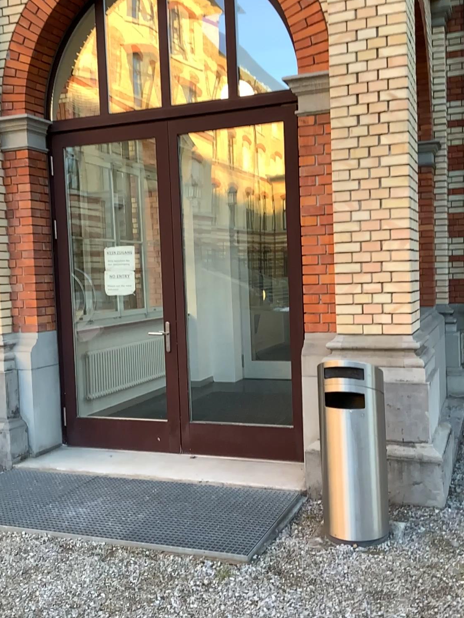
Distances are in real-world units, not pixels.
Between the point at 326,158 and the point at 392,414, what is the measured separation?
180cm

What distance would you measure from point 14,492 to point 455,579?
3.01 m

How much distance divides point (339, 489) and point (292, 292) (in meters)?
1.61

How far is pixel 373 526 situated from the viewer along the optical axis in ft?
12.3

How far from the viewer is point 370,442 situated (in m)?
3.71

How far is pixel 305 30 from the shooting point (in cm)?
464

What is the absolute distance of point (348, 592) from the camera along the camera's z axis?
320cm

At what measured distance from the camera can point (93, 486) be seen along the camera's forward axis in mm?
4834

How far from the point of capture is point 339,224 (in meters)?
4.52

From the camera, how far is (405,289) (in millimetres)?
4351

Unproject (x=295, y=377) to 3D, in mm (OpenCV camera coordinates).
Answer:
(467, 500, 4844)

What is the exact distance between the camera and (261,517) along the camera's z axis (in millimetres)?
4058

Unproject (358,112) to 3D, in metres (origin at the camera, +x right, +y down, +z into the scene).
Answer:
(0.85, -1.32, 4.40)

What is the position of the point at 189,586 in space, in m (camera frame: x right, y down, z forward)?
(-0.21, 1.38, 3.33)

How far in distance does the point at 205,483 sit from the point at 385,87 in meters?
3.04

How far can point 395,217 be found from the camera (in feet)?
14.3
